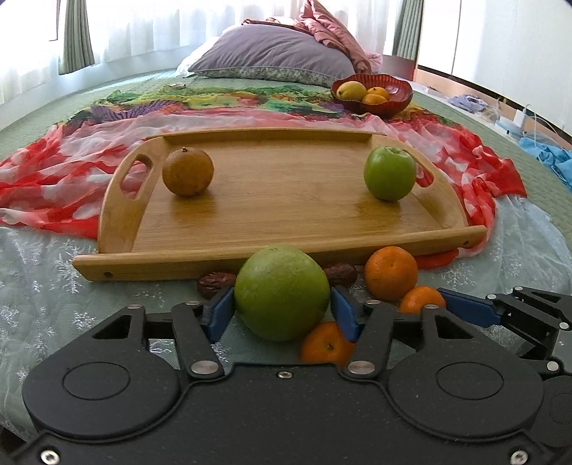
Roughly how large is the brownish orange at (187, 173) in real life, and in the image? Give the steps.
Physical size ≈ 4.8 cm
Endpoints: (183, 197), (192, 147)
Size in pixels = √((192 - 183)² + (197 - 147)²) = 51 px
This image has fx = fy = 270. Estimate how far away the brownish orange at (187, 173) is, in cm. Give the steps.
Depth = focal length × physical size / size in pixels = 270 × 4.8 / 51 = 25.4 cm
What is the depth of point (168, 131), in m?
0.413
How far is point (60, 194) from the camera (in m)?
0.239
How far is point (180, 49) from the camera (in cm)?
128.8
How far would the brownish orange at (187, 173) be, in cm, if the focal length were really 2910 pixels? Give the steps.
Depth = focal length × physical size / size in pixels = 2910 × 4.8 / 51 = 273.9 cm
